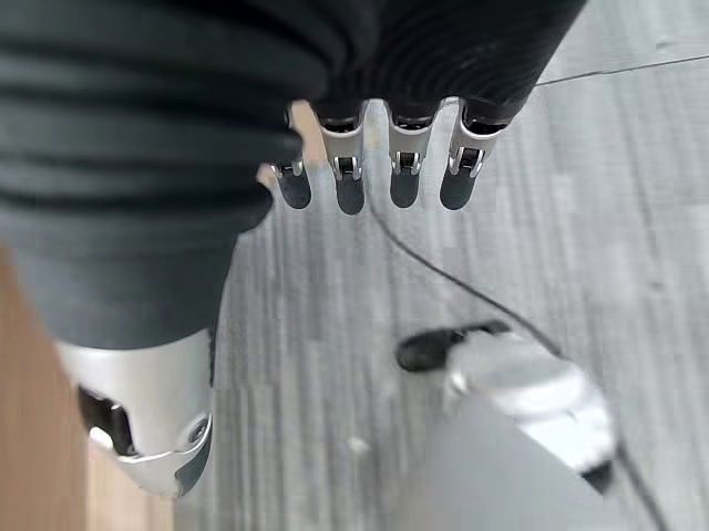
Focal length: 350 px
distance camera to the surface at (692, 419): 484 millimeters
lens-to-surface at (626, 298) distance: 529 millimeters
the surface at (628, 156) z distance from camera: 554 millimeters
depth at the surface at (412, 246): 611 millimeters
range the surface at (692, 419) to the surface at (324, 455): 544 millimeters
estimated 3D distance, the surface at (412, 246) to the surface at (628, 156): 366 millimeters
